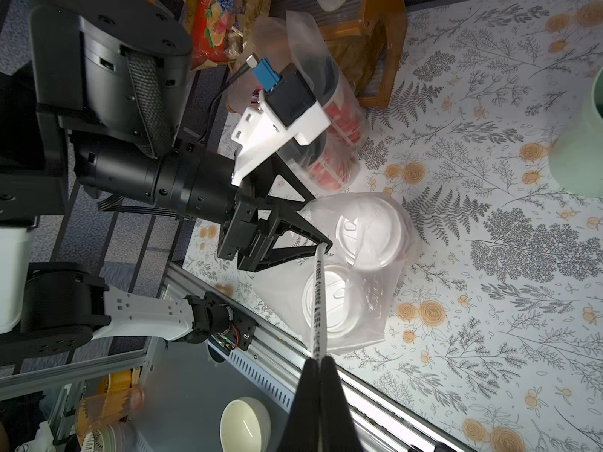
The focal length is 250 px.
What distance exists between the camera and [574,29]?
1.223 feet

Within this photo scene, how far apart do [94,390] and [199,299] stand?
566mm

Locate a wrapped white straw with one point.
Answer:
(319, 306)

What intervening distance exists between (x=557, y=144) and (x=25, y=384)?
1.10m

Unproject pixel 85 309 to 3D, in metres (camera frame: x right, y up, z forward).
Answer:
(-0.275, -0.100, 0.339)

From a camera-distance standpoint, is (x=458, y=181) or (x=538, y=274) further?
(x=458, y=181)

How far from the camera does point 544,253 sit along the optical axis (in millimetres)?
349

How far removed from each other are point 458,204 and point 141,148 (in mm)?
450

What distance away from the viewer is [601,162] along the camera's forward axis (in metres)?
0.27

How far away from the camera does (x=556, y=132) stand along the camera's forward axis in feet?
1.19

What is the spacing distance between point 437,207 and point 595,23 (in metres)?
0.34

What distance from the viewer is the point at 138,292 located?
78.8 centimetres

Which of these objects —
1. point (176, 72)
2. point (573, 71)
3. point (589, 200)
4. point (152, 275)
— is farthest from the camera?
point (152, 275)

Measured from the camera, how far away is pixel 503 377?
35.1 centimetres

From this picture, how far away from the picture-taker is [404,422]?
411 millimetres

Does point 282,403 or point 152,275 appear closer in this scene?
point 282,403

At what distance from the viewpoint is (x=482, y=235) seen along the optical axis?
39.5 cm

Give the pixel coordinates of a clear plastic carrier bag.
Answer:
(345, 336)

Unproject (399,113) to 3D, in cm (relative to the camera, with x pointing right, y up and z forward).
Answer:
(20.2, 21.3, 50.8)
